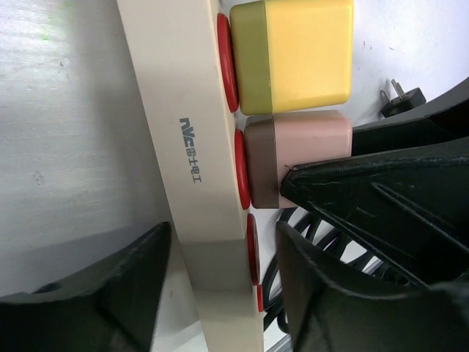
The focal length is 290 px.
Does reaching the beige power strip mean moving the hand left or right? Left.
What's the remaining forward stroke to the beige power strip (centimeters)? Around 1.5cm.
